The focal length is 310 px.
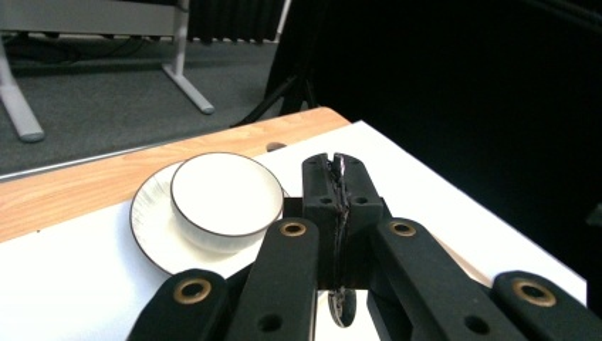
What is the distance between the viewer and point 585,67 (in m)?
0.811

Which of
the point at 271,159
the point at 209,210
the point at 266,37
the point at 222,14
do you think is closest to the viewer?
the point at 209,210

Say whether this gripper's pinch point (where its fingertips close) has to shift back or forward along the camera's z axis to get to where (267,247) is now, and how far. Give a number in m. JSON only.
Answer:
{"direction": "back", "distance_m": 0.047}

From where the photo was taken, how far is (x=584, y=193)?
2.899ft

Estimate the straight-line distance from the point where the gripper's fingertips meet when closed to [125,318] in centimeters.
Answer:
24.2

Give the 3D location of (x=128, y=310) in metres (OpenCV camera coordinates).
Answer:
(-0.148, 0.119, 0.262)

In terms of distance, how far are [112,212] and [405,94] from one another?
1.183 meters

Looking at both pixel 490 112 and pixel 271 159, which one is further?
pixel 490 112

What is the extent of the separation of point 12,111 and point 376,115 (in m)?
1.432

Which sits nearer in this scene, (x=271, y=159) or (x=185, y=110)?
(x=271, y=159)

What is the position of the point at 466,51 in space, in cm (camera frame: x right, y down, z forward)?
(57.3, -41.4, 106.3)

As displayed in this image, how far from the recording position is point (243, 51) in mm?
2382

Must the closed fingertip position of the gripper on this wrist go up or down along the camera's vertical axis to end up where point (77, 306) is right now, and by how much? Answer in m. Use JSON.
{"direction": "down", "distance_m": 0.104}

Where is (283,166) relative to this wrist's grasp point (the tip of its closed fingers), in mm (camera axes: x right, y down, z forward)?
(-38, -14, 369)

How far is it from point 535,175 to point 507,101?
25.0cm

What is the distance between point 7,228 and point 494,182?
3.996 feet

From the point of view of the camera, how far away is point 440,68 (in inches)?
44.91

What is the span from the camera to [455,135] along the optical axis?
1130 mm

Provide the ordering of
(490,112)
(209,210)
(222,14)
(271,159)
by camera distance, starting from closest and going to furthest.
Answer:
(209,210)
(271,159)
(490,112)
(222,14)

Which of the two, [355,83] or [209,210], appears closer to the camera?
[209,210]

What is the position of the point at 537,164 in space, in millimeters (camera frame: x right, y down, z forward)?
(736, -22, 953)

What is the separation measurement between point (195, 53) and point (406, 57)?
1.475 meters

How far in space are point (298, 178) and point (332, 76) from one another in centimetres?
116.6

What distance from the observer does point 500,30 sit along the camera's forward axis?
96.8 centimetres

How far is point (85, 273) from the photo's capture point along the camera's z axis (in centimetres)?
27.3

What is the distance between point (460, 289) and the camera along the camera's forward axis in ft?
0.177

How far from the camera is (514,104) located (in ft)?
3.185
